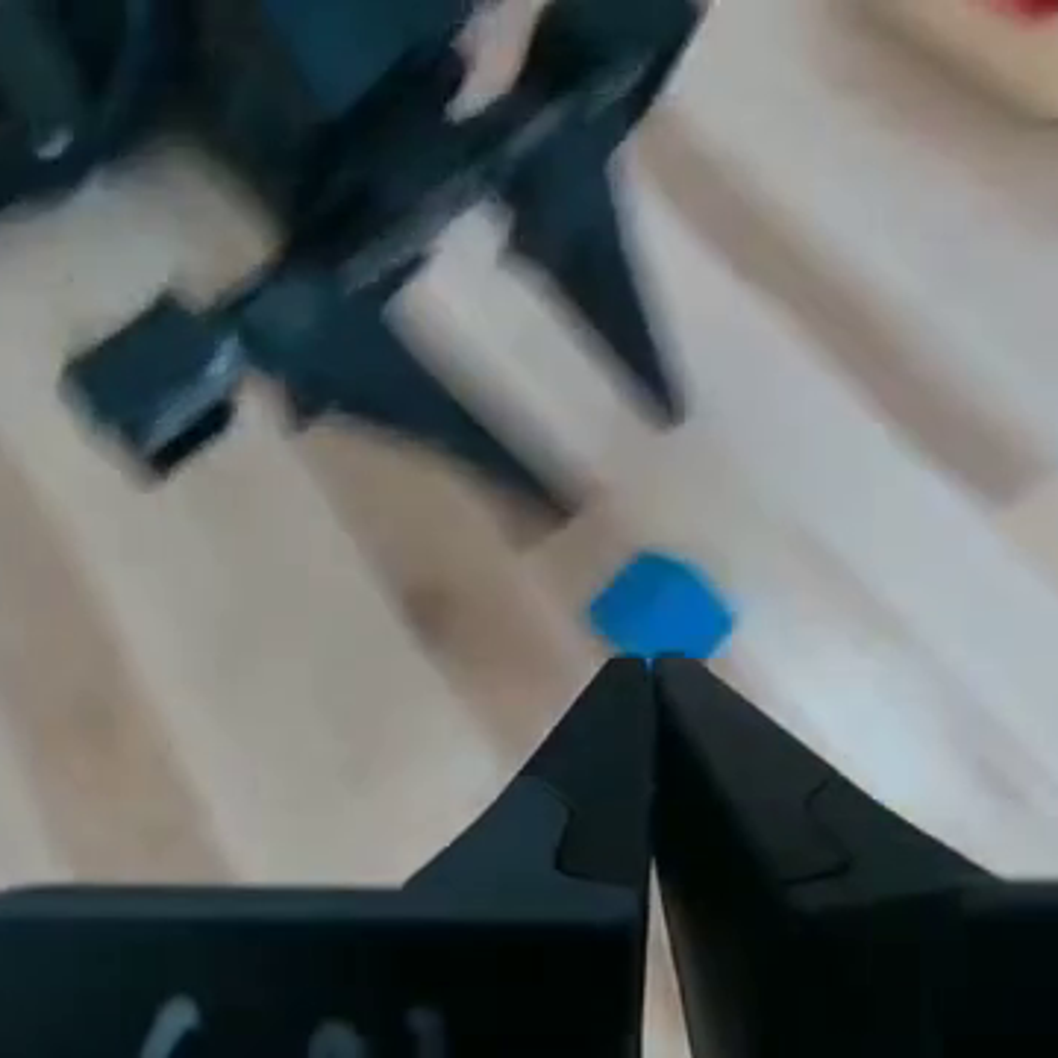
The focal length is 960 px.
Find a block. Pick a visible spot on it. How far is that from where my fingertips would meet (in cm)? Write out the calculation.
Where the fingertips would meet: at (651, 699), depth ≈ 10.9 cm
Block: at (656, 612), depth ≈ 30.0 cm
Ahead = object depth - fingertip depth = 30.0 - 10.9 = 19.1 cm
Right of the fingertips ≈ 2.0 cm
Down from the fingertips ≈ 0.5 cm
Total distance = √(ahead² + right² + down²) = √(19.1² + 2.0² + 0.5²) = 19.2 cm
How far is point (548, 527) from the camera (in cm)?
32.3
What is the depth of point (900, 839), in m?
0.064
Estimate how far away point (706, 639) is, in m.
0.299
